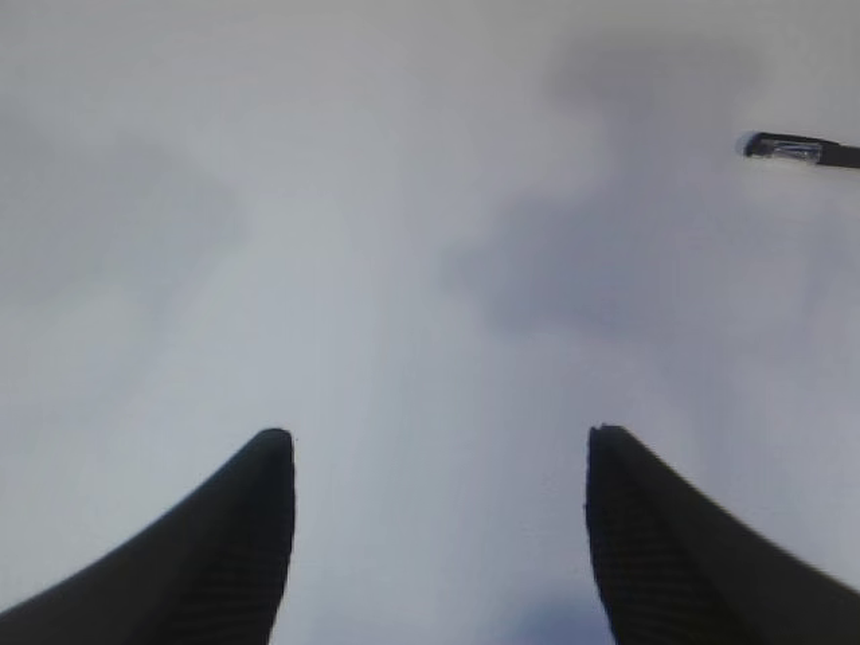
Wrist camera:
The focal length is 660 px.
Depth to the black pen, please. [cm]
33.4
